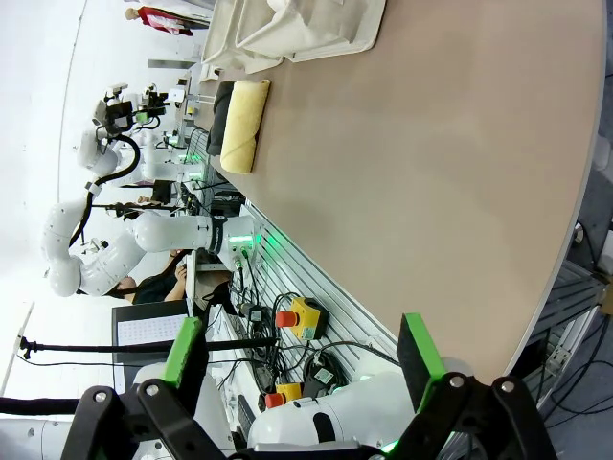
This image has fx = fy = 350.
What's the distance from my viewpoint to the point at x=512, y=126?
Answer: About 24.2 cm.
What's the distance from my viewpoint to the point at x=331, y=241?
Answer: About 48.6 cm.
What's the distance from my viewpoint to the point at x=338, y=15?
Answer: About 37.9 cm.
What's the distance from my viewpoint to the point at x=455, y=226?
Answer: About 29.9 cm.
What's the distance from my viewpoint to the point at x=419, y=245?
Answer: About 34.0 cm.
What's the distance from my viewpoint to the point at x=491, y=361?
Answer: About 25.4 cm.
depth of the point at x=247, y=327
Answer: The point at x=247, y=327 sits about 110.1 cm away.
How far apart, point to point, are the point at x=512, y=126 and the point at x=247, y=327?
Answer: Around 101.1 cm.
